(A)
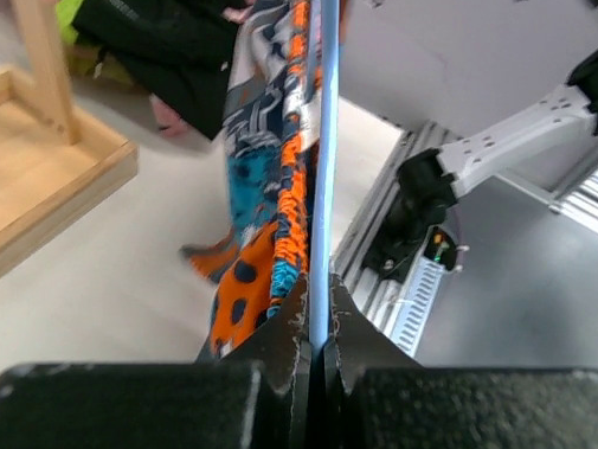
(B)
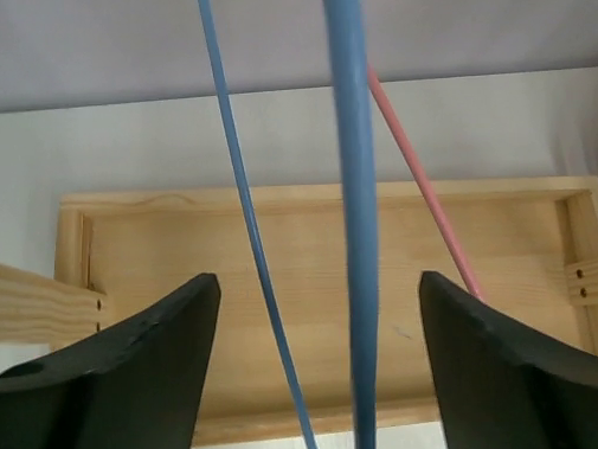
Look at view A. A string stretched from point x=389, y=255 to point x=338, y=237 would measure 8.1 centimeters.
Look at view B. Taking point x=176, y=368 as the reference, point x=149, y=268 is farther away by 38.0 centimeters.
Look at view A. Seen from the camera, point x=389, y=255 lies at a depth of 68.2 centimeters.
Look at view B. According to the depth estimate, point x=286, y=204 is 49.3 centimeters from the camera.
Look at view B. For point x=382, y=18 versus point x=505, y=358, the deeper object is point x=382, y=18.
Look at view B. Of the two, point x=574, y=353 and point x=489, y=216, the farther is point x=489, y=216.
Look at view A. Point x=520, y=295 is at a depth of 71.6 centimeters.
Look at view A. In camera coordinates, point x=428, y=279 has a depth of 69.2 centimeters.
